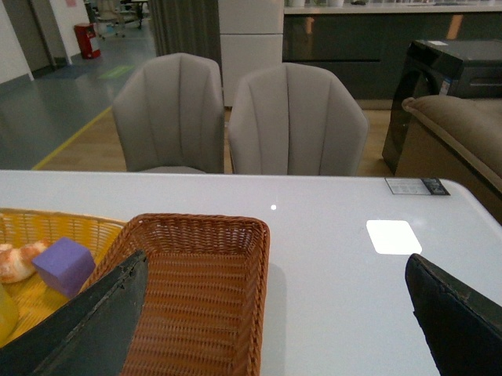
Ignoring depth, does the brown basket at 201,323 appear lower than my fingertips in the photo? yes
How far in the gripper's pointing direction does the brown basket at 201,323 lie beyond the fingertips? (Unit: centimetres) roughly 20.9 cm
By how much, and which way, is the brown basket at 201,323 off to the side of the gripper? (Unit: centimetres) left by 7.9 cm
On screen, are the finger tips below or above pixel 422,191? below
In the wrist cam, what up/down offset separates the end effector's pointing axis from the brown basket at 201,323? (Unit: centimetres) down by 30.8 cm
